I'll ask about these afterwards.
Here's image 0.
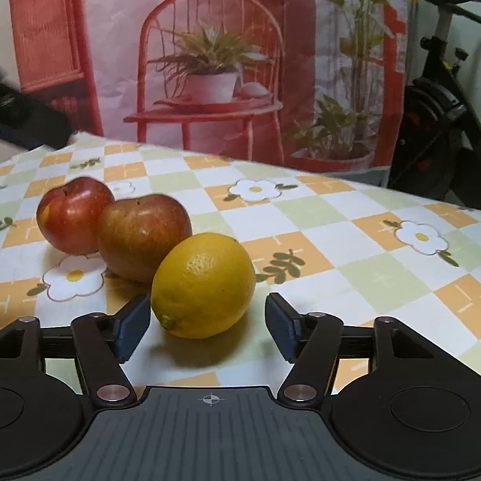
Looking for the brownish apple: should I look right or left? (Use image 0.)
left
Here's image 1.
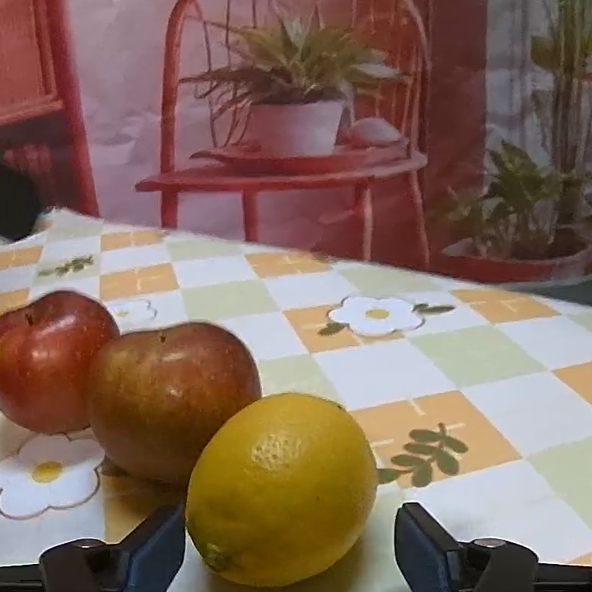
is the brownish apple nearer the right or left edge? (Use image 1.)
left
